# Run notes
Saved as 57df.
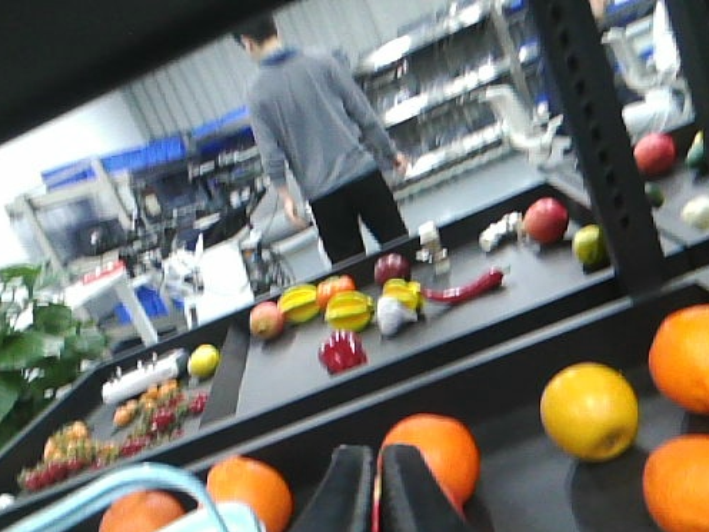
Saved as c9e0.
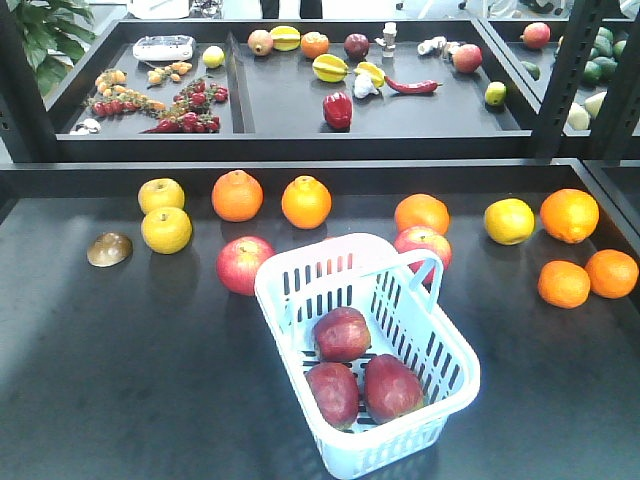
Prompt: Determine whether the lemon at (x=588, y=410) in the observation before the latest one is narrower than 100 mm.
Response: Yes

